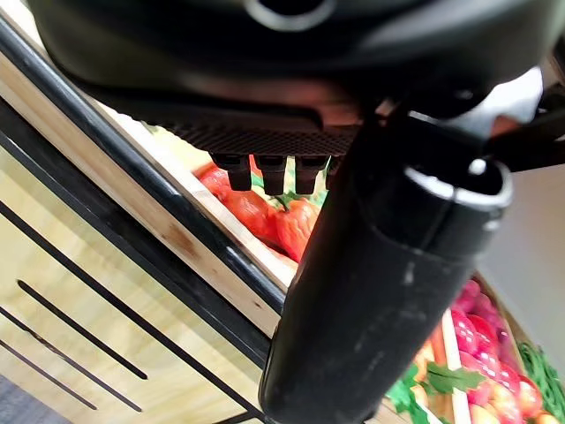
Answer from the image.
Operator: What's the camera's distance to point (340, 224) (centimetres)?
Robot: 6
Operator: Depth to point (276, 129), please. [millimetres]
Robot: 69
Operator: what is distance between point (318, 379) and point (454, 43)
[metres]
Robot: 0.08
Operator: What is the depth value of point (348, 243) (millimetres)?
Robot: 56
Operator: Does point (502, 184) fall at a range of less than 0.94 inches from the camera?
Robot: no
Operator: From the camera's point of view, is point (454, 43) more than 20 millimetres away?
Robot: yes
